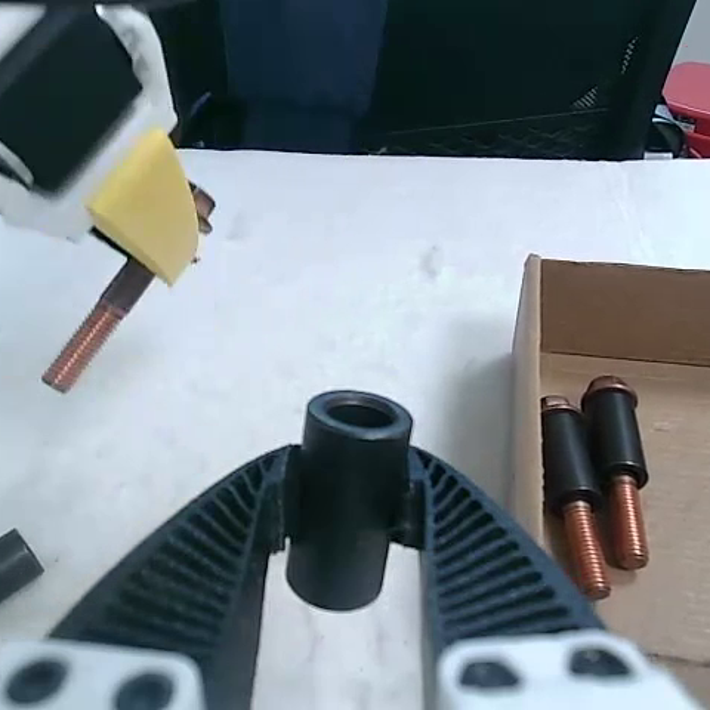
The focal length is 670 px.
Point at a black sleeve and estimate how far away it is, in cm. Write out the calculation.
Location: (345, 490)
Edge pixels: (354, 391), (354, 610)
Span in the image = 610 - 391 = 219 px
Actual span: about 4.4 cm
Depth = focal length * actual span / span in the image = 670 * 4.4 / 219 = 13.5 cm
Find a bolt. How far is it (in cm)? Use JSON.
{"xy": [107, 333], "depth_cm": 20.0}
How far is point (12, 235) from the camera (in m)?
0.414
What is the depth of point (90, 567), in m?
0.235
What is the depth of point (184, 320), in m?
0.341
